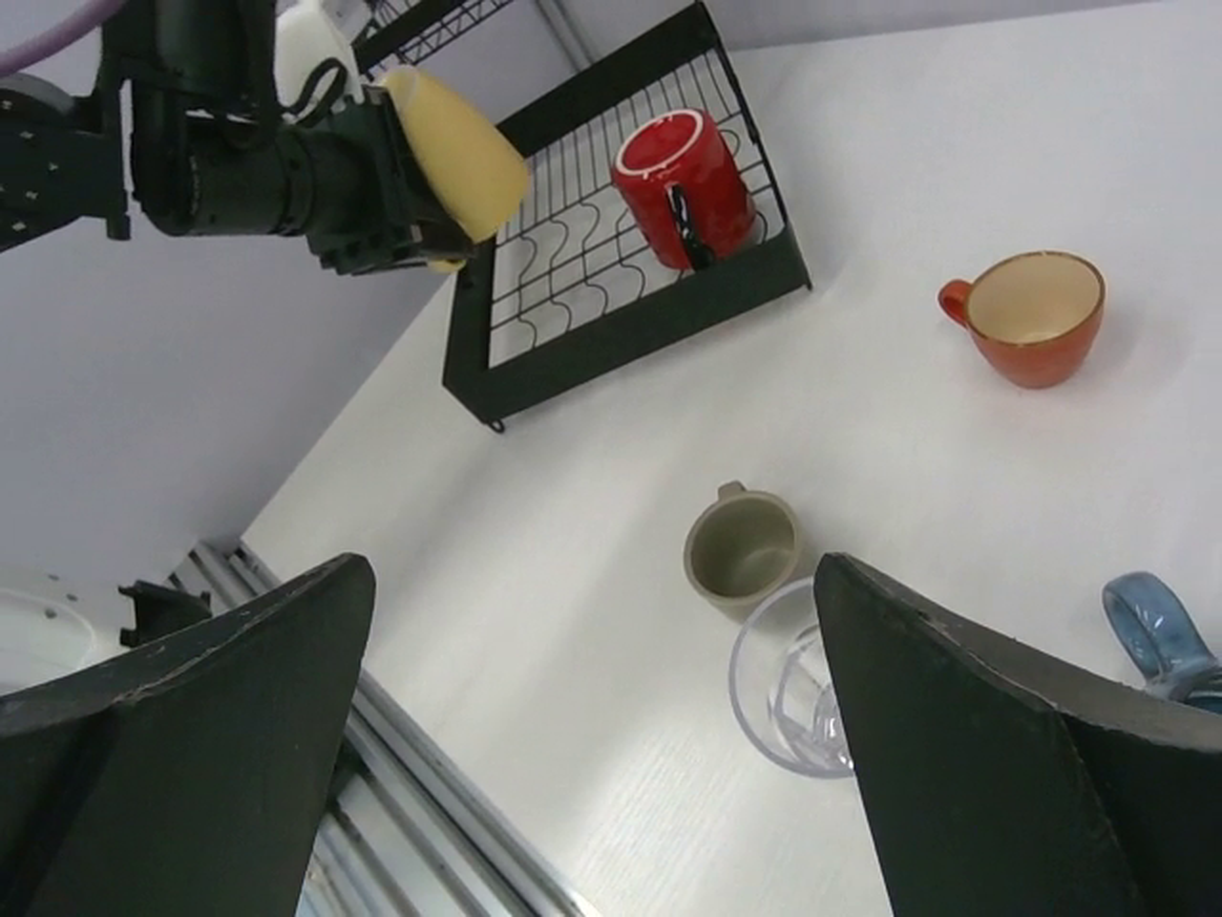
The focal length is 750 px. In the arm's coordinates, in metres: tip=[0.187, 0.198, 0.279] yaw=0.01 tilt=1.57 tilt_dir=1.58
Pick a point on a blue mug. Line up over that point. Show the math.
Blue mug: at (1152, 631)
Where the gripper would land: (889, 848)
Gap right in the picture: about 0.119 m
Gap up in the picture: about 0.041 m
Picture right, in the arm's axes = (cos(yaw), sin(yaw)) = (cos(0.01), sin(0.01)) = (1.000, 0.010)
Picture up, in the arm's axes = (-sin(yaw), cos(yaw)) = (-0.010, 1.000)
Move = gap right * picture right + gap up * picture up = 0.119 * (1.000, 0.010) + 0.041 * (-0.010, 1.000) = (0.119, 0.042) m
Goal = tip + move = (0.187, 0.198) + (0.119, 0.042) = (0.306, 0.240) m
Distance to move = sqrt(0.119^2 + 0.042^2) = 0.126 m
Lined up already (within 0.02 m)? 0.126 >= 0.02, so no
